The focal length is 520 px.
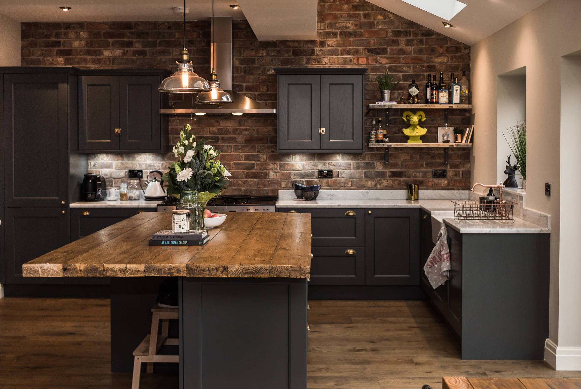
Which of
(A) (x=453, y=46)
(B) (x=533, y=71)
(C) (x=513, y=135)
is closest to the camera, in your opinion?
(B) (x=533, y=71)

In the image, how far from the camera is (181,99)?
5279mm

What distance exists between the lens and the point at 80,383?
10.4ft

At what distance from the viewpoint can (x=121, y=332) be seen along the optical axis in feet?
10.7

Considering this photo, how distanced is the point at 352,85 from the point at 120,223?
268cm

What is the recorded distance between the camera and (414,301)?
5.04 m

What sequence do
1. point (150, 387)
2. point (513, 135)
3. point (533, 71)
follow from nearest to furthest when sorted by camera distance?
point (150, 387)
point (533, 71)
point (513, 135)

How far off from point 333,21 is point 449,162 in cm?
189

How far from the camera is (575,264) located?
3.43m

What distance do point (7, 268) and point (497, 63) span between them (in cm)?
492

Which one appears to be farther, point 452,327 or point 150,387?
point 452,327

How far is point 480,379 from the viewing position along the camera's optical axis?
1599mm

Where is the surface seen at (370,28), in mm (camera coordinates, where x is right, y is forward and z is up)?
(818, 5294, 1710)

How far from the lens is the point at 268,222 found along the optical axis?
3525 millimetres

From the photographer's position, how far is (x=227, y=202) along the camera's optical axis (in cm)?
503

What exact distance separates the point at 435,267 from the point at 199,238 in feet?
6.76

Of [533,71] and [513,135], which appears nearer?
[533,71]

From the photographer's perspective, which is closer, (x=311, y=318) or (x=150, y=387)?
(x=150, y=387)

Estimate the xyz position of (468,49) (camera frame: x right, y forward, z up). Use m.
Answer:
(1.81, 5.30, 1.49)

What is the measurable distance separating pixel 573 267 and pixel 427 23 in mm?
2730

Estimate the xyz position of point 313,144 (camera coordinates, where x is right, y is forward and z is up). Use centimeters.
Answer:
(23, 516, 50)

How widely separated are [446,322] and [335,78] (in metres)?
2.45

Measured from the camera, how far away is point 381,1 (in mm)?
4969
